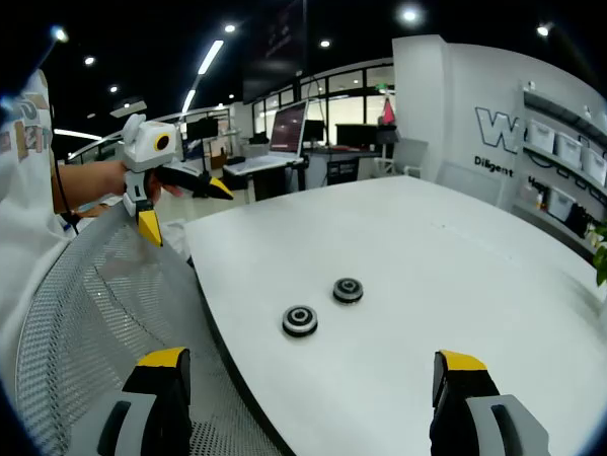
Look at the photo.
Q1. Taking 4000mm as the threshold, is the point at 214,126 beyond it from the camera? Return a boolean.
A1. false

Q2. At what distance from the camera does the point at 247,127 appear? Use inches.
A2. 194.5in

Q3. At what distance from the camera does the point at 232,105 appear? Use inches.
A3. 178.9in

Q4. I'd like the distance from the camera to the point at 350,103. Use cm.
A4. 335.5cm

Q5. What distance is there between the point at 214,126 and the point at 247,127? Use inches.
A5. 83.4in

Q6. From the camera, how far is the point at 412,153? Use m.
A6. 2.176m

